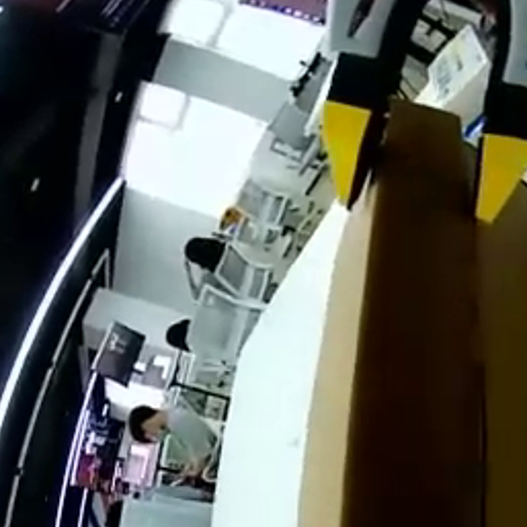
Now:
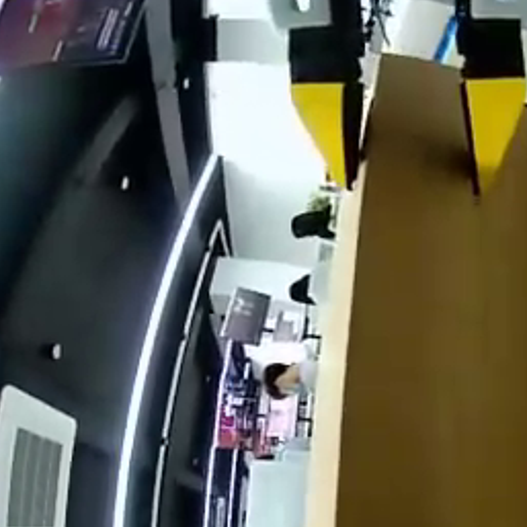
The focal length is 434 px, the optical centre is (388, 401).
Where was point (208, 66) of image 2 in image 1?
[143, 85]
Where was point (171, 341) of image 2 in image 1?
[38, 366]
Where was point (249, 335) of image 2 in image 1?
[118, 373]
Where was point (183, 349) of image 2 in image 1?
[49, 377]
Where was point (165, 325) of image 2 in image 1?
[36, 347]
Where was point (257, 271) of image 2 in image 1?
[134, 310]
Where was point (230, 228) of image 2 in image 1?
[115, 260]
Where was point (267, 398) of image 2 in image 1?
[129, 441]
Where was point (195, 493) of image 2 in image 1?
out of view
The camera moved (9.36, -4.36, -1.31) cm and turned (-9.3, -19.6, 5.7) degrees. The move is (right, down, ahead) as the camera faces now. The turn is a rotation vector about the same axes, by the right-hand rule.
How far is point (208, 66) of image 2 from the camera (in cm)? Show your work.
Same point in image 1: (143, 85)
Lens distortion: too large to triangulate
Depth by eye ≈ 353.8 cm
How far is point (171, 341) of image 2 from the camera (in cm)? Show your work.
Same point in image 1: (38, 366)
Lens distortion: too large to triangulate
Depth by eye ≈ 460.8 cm
